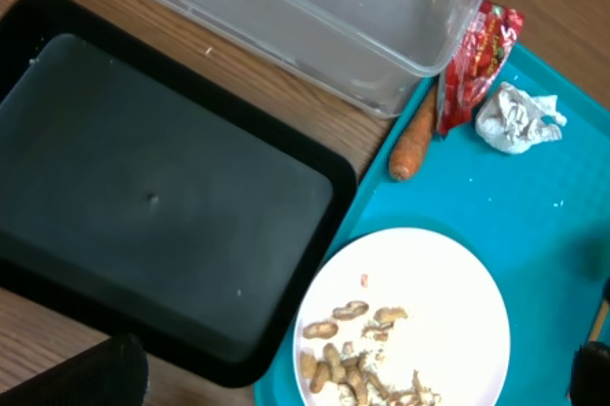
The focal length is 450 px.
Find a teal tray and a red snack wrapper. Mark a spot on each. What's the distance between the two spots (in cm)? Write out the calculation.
Teal tray: at (539, 207), depth: about 43.5 cm
Red snack wrapper: at (467, 77), depth: about 40.3 cm
Offset in the image plane: about 14.0 cm
Depth offset = 43.5 - 40.3 = 3.2 cm
Total distance = sqrt(offset in the image plane^2 + depth offset^2) = sqrt(14.0^2 + 3.2^2) = 14.4 cm
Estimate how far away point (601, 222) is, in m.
0.454
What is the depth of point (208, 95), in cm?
35.4
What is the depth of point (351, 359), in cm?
35.7
